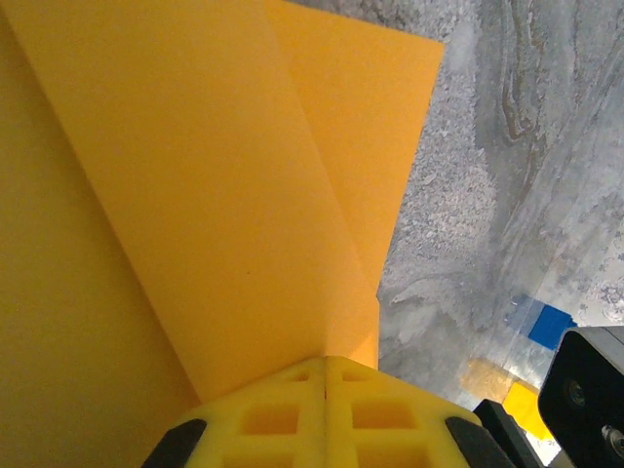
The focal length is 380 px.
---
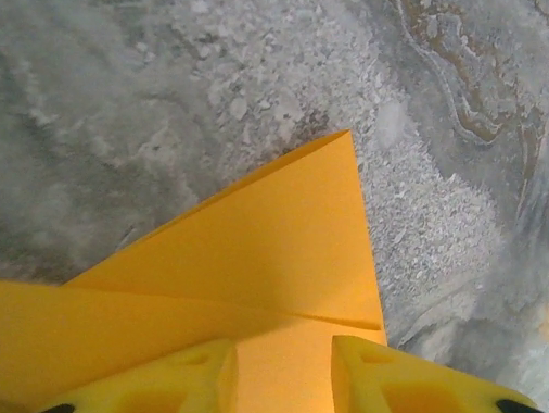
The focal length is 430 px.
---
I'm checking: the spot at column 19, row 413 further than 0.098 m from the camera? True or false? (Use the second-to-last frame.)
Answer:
False.
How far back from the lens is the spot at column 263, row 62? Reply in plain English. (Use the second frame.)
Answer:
The scene depth at the spot at column 263, row 62 is 0.083 m.
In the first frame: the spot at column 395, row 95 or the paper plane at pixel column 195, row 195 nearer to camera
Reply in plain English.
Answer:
Of the spot at column 395, row 95 and the paper plane at pixel column 195, row 195, the lower depth value goes to the paper plane at pixel column 195, row 195.
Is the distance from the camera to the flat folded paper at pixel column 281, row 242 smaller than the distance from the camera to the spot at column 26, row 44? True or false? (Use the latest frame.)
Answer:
False.
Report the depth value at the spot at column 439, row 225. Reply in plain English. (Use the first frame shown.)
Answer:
The spot at column 439, row 225 has a depth from the camera of 0.125 m.
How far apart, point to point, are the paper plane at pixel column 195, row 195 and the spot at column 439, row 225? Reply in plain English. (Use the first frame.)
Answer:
distance from the paper plane at pixel column 195, row 195 to the spot at column 439, row 225 is roughly 0.091 m
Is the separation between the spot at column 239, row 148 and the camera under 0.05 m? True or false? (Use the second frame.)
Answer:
False.
